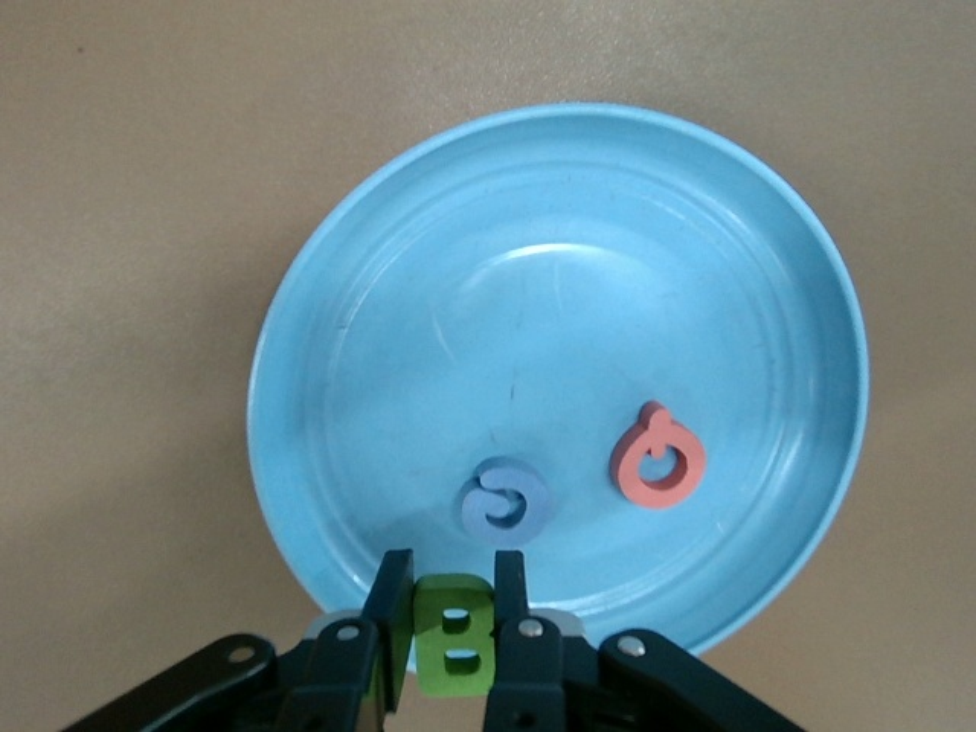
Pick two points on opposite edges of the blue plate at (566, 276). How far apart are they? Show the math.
Actual span ≈ 19.0 cm
Opposite edges: (261, 334), (867, 406)
Apparent span = sqrt((867 - 261)^2 + (406 - 334)^2) = 610 px
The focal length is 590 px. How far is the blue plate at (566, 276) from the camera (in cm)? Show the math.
Depth = focal length * actual span / apparent span = 590 * 19.0 / 610 = 18.4 cm
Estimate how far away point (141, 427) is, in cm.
20.1
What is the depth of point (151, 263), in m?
0.187
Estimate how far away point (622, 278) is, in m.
0.194
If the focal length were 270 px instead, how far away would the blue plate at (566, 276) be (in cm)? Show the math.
Depth = focal length * actual span / apparent span = 270 * 19.0 / 610 = 8.4 cm
